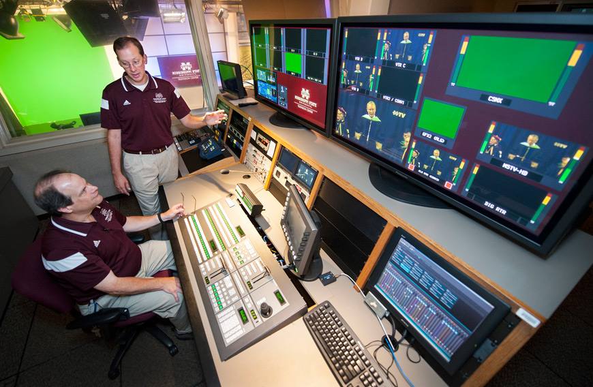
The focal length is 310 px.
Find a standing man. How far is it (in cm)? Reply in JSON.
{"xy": [143, 127], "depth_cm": 200.6}
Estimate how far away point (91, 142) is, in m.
2.727
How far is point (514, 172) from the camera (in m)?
0.905
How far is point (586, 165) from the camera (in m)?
0.782
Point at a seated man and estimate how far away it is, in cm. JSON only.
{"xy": [107, 252], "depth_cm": 141.9}
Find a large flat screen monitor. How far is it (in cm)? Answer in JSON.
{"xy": [435, 302], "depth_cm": 99.3}
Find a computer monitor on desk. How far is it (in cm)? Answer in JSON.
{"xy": [302, 237], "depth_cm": 119.8}
